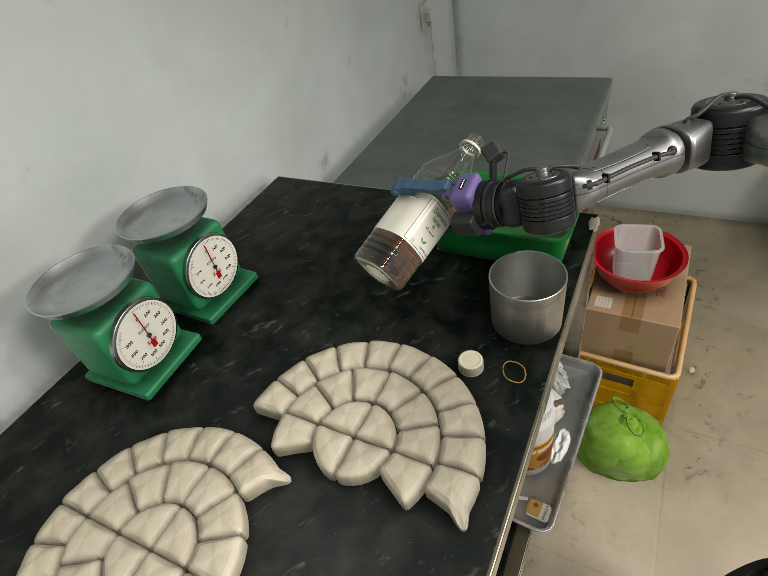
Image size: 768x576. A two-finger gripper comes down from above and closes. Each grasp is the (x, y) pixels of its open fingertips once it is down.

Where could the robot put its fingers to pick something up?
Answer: [[451, 367], [491, 365]]

